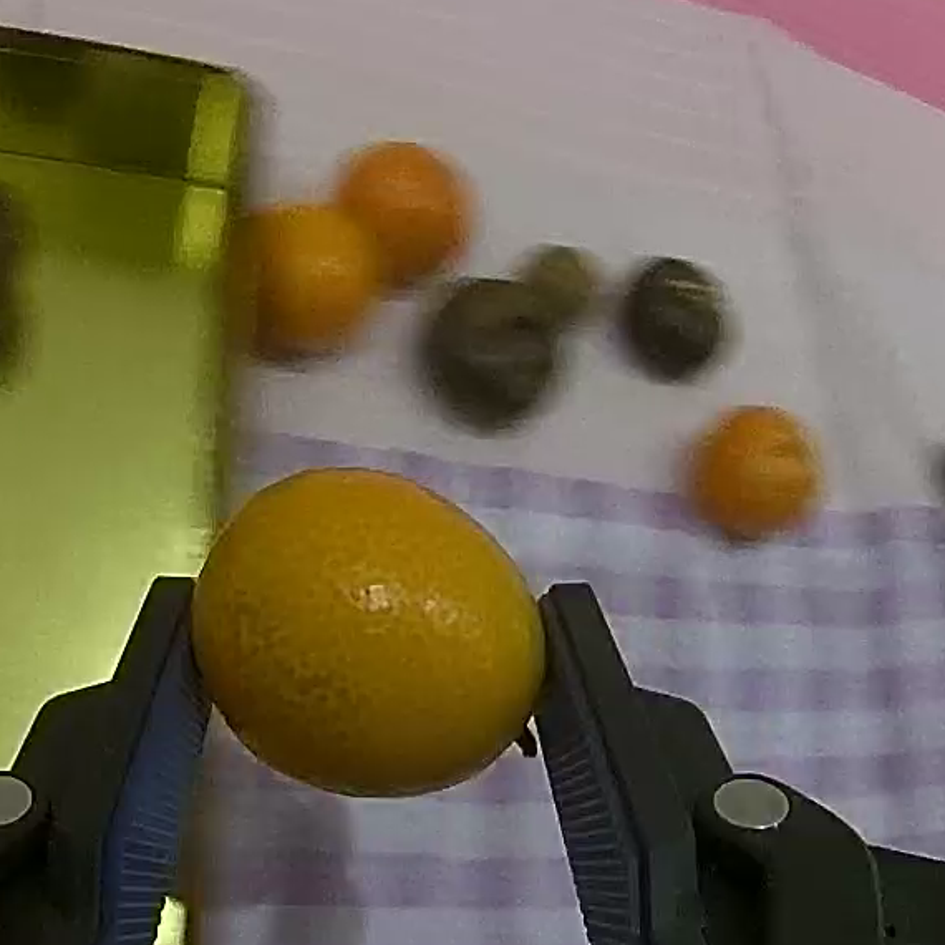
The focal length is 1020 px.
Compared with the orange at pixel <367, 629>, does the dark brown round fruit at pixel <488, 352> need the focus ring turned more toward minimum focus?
no
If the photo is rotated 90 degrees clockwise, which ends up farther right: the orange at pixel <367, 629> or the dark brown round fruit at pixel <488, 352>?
the dark brown round fruit
